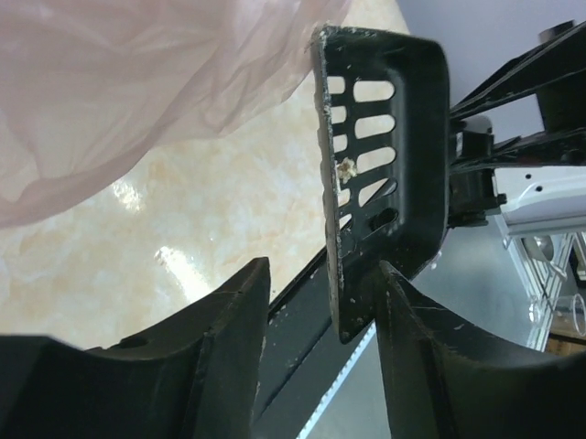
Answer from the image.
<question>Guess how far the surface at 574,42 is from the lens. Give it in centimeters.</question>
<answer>Maybe 16.6 cm.</answer>
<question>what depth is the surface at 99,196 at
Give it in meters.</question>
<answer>0.337 m from the camera.</answer>
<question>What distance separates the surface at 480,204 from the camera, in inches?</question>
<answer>19.0 in.</answer>
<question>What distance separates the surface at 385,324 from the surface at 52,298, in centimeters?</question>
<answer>Estimated: 28.0 cm.</answer>
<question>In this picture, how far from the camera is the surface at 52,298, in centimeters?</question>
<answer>It's roughly 30.5 cm from the lens.</answer>
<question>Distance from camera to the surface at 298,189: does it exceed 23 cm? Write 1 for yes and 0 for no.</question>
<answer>1</answer>
